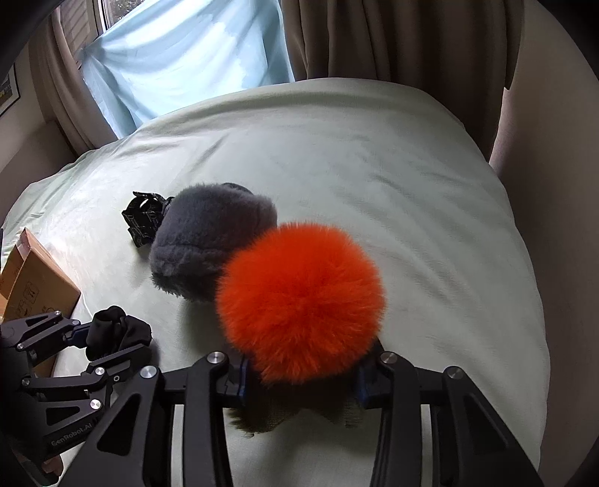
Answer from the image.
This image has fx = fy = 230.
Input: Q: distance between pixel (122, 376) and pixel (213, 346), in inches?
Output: About 2.6 in.
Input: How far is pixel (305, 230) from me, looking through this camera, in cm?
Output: Close to 7.9 cm.
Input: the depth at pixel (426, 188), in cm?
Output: It's about 18.1 cm away.
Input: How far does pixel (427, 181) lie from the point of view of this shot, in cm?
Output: I'd say 18.7 cm.
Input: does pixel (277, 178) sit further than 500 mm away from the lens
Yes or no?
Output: No
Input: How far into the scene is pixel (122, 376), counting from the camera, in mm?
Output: Maybe 93 mm.
